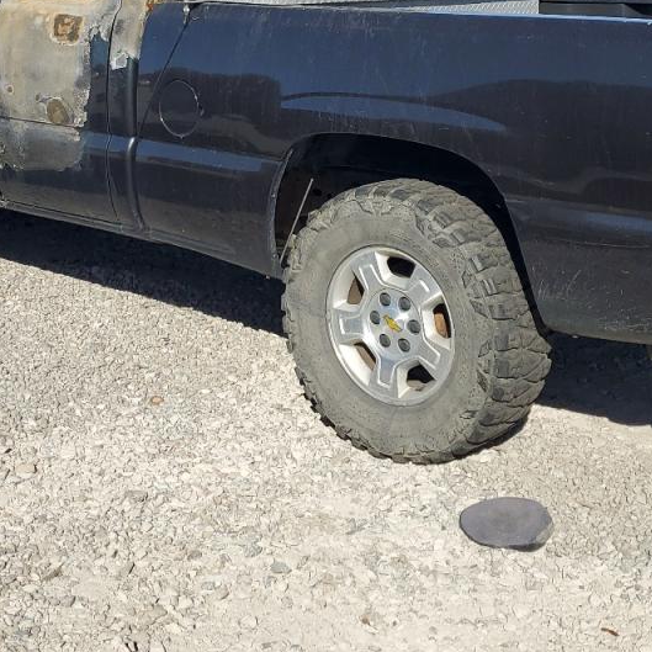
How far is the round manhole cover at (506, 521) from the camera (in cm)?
365.9
